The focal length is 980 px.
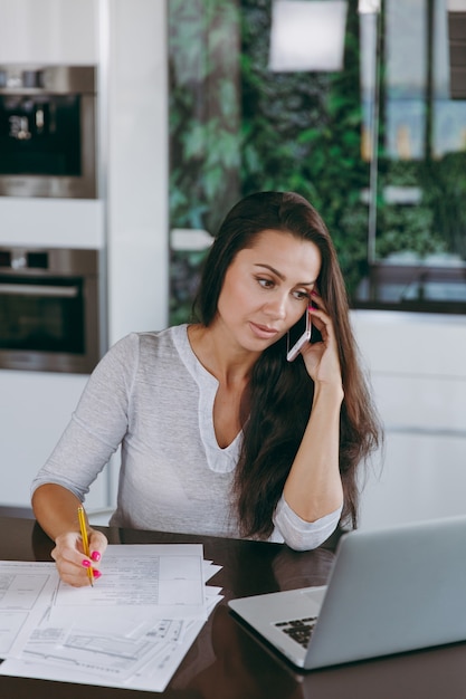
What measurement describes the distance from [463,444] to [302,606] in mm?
1829

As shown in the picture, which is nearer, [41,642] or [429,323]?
[41,642]

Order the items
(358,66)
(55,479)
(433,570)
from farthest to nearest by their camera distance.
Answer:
(358,66) → (55,479) → (433,570)

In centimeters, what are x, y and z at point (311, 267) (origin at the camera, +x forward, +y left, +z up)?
(181, -15, 15)

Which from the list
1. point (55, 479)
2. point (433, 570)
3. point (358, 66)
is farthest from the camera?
point (358, 66)

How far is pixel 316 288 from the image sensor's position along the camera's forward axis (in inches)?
73.3

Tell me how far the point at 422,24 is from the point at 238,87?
0.62 meters

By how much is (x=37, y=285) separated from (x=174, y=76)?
0.85m

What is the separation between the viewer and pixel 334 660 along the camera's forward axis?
121 cm

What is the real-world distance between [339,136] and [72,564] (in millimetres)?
2083

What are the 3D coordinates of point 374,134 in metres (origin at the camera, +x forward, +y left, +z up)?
(3.14, -0.46, 0.69)

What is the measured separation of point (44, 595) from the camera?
4.58 ft

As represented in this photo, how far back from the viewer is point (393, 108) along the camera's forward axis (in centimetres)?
311

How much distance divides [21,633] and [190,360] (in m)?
0.76

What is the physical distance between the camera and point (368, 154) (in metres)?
3.15

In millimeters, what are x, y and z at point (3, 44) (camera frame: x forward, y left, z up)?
(3262, 766, 1022)

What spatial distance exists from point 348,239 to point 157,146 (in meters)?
0.71

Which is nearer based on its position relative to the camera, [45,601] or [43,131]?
[45,601]

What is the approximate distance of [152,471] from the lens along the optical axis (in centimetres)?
183

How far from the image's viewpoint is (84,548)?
1473 millimetres

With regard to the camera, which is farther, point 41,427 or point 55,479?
point 41,427

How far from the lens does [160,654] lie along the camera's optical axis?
4.00ft

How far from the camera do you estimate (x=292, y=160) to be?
3.20m
